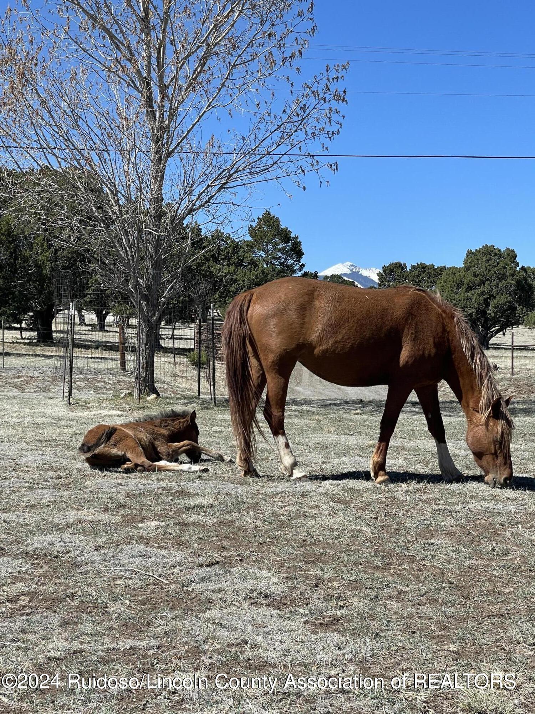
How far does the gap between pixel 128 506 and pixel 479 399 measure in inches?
140

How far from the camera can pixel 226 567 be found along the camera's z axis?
3.98 metres

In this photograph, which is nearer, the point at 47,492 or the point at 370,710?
the point at 370,710

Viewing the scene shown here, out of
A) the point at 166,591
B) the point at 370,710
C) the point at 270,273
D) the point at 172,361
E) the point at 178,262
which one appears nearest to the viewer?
the point at 370,710

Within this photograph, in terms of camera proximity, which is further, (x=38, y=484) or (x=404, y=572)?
(x=38, y=484)

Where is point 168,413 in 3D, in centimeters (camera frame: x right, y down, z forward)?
(-118, 68, 754)

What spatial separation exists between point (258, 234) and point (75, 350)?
16964mm

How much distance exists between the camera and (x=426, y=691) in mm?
2605

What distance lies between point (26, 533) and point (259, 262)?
3682 centimetres

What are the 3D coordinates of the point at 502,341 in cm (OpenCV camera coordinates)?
(2299, -155, 6209)

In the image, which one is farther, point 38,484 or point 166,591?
point 38,484

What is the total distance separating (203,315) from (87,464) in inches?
500

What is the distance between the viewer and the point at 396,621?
324 cm

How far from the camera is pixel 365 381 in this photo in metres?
6.70

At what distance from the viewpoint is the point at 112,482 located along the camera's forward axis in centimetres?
620

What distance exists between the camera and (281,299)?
21.3ft

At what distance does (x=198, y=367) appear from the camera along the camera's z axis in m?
17.5

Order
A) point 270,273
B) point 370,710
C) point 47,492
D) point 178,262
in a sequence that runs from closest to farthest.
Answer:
1. point 370,710
2. point 47,492
3. point 178,262
4. point 270,273

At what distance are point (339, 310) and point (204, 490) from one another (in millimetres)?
2225

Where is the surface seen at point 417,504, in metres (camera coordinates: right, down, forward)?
(1.31, 1.29, 5.54)

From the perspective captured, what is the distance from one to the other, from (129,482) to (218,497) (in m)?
1.09

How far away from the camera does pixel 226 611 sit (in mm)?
3340

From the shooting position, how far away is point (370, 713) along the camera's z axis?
8.08ft
